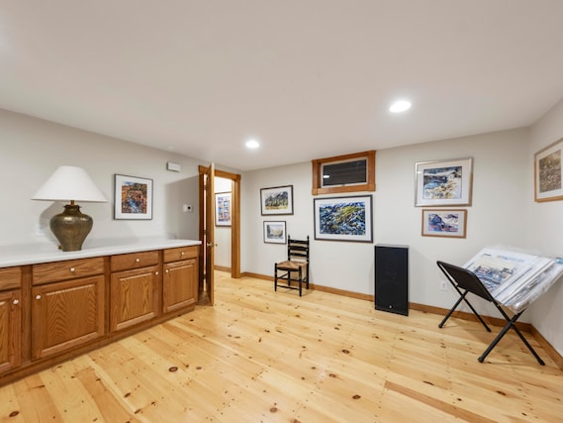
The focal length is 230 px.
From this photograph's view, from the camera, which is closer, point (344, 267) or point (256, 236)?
point (344, 267)

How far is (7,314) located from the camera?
171 cm

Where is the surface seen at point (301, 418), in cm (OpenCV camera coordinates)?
(13, 132, 148)

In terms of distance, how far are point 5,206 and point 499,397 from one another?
14.0ft

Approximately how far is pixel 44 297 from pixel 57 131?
5.44ft

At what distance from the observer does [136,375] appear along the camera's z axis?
185 centimetres

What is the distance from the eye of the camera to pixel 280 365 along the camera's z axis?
2019 mm

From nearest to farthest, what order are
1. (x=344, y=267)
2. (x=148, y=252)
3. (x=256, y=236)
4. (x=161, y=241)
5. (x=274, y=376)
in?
(x=274, y=376)
(x=148, y=252)
(x=161, y=241)
(x=344, y=267)
(x=256, y=236)

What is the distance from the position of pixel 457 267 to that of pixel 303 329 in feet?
5.52

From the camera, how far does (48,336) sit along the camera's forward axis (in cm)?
190

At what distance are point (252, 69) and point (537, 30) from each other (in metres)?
1.59

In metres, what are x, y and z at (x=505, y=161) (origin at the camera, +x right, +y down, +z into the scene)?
(2.56, -0.57, 2.70)

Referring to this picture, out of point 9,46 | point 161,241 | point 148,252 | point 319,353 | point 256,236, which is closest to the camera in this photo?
point 9,46

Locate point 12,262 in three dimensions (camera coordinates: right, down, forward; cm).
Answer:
(-203, 38, 172)

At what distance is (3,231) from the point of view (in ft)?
6.71

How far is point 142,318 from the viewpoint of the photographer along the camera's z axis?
2.54 metres

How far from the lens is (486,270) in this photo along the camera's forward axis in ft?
7.53

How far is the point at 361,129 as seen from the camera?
2651 millimetres

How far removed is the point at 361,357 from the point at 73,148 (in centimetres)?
362

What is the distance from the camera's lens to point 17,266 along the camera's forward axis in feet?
5.75

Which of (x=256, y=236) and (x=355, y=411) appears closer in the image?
(x=355, y=411)

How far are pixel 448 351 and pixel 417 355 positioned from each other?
0.34 metres
